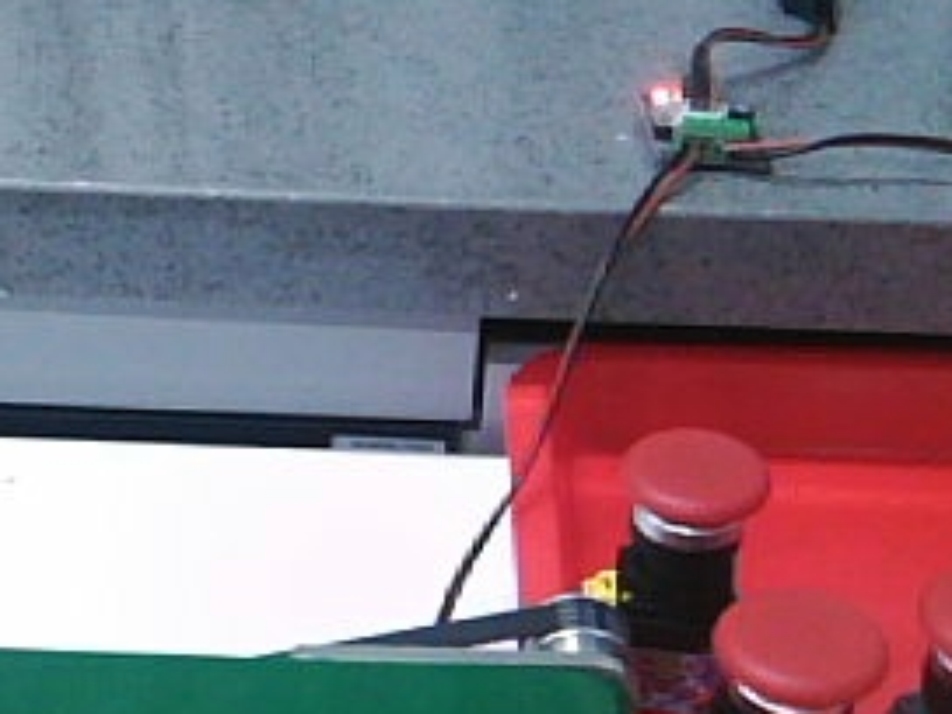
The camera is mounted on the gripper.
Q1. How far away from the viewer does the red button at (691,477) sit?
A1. ~17.1 inches

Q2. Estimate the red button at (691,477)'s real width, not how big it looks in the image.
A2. ~1.4 inches

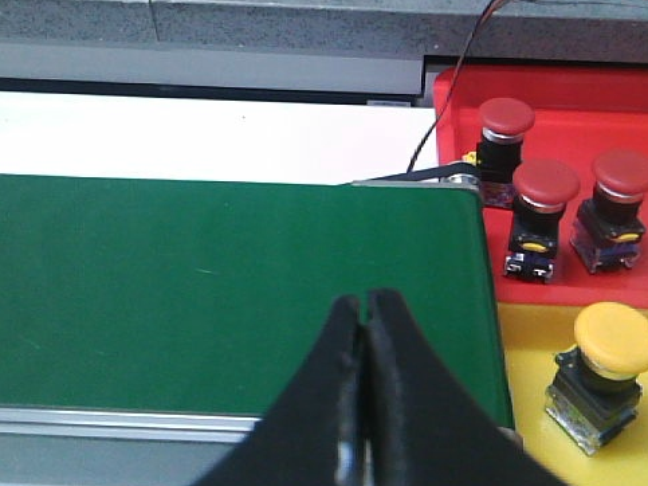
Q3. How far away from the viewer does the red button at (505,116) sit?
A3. ~17.1 inches

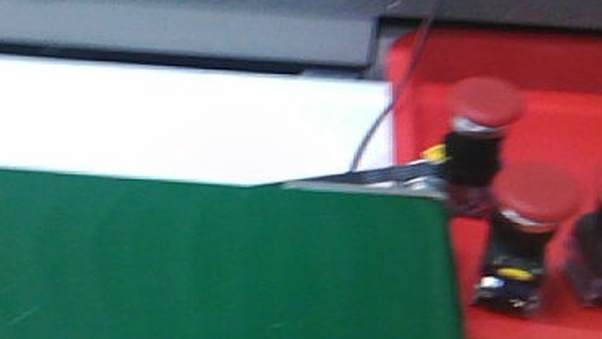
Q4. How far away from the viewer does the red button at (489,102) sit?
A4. ~15.9 inches

